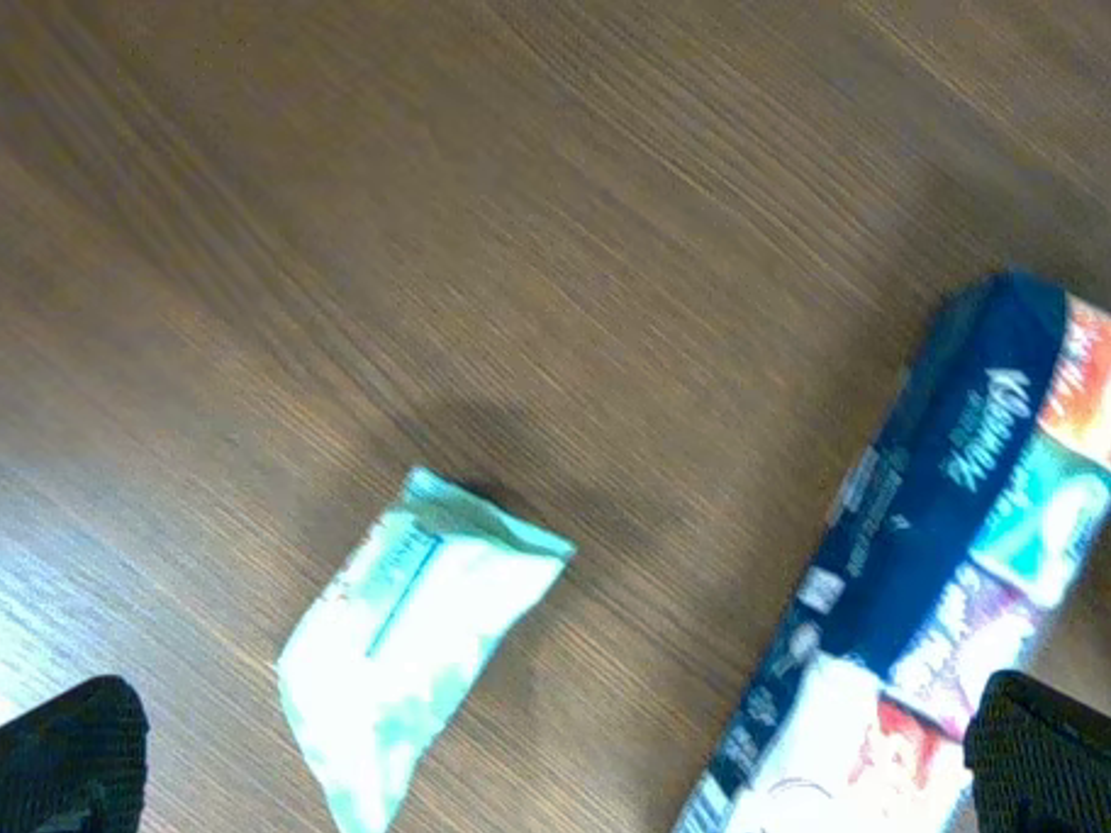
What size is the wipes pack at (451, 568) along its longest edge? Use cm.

12

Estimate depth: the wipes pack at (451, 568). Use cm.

28

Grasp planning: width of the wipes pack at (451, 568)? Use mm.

65

